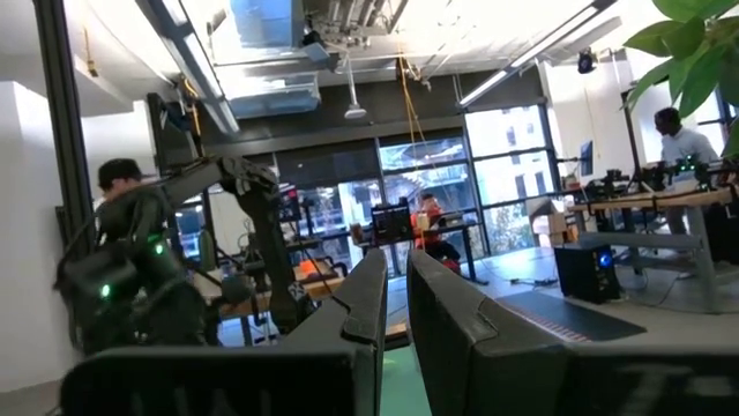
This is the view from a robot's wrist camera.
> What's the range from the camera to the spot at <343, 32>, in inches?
144.9 inches.
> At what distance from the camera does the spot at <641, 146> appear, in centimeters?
342.7 centimeters.
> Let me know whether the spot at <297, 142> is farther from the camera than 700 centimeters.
No.
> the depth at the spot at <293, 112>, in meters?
4.939 meters.
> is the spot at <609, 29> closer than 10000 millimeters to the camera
Yes.
